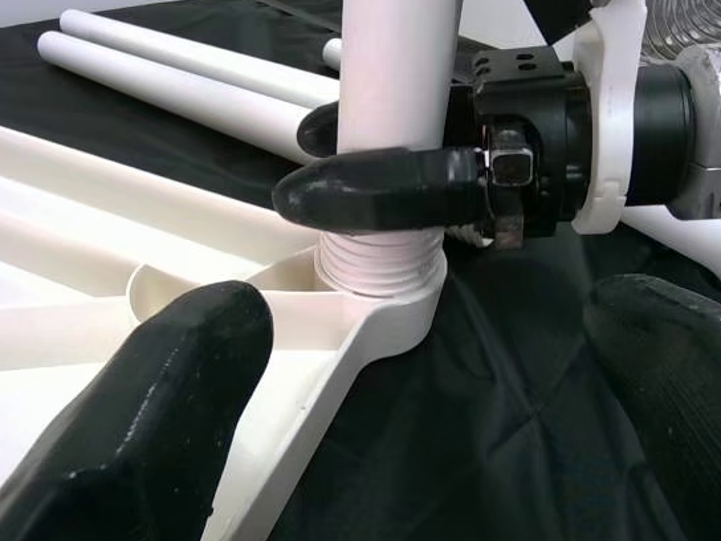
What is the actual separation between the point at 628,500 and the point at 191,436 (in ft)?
0.56

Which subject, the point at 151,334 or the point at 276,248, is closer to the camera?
the point at 151,334

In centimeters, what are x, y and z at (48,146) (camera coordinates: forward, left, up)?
(26.1, 14.8, 5.9)

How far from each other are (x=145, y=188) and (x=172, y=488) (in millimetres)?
204

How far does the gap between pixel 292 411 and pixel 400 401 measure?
46mm

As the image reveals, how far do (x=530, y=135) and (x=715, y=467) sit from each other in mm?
117

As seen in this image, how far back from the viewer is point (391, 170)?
0.16 m

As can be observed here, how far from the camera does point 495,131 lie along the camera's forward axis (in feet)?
0.53

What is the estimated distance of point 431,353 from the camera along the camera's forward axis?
0.748 feet

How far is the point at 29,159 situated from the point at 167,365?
0.833 ft

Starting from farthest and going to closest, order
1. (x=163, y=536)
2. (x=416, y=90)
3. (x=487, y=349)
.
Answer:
(x=487, y=349) → (x=416, y=90) → (x=163, y=536)

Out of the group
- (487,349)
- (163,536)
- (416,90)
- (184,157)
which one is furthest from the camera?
(184,157)

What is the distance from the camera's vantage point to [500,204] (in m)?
0.17

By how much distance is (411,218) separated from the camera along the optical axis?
0.546ft

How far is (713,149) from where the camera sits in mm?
152

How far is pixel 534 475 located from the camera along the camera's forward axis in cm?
18.7

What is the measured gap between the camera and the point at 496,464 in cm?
18.9

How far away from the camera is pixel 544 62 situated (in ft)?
0.56

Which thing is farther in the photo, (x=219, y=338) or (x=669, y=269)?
(x=669, y=269)

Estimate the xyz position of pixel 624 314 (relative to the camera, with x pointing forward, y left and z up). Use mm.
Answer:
(86, -43, -7)

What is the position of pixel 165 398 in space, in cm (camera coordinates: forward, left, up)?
(6.4, 2.3, -1.5)

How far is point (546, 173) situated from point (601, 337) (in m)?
0.08

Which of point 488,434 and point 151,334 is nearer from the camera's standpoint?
point 151,334
